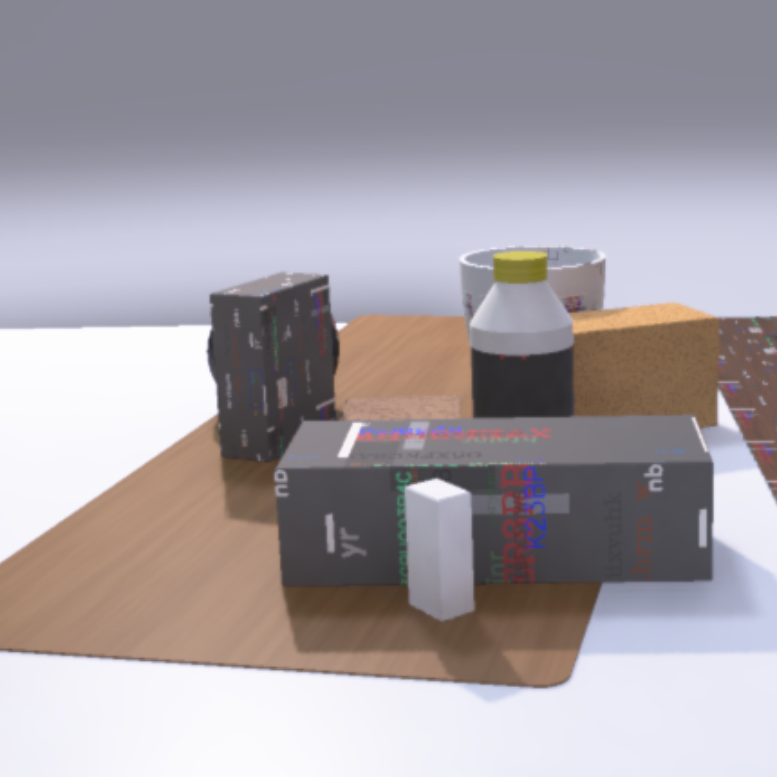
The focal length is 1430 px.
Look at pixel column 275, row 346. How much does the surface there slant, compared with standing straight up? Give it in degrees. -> 0°
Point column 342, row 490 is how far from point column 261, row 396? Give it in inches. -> 8.0 inches
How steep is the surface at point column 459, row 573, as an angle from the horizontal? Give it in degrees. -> 90°
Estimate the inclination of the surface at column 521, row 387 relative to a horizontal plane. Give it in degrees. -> 90°
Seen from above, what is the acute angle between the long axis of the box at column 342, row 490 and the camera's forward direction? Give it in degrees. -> 84°
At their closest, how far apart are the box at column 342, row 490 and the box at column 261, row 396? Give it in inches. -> 4.6 inches
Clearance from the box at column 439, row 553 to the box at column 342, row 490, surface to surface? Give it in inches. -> 0.5 inches
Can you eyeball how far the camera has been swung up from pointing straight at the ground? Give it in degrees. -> 76°
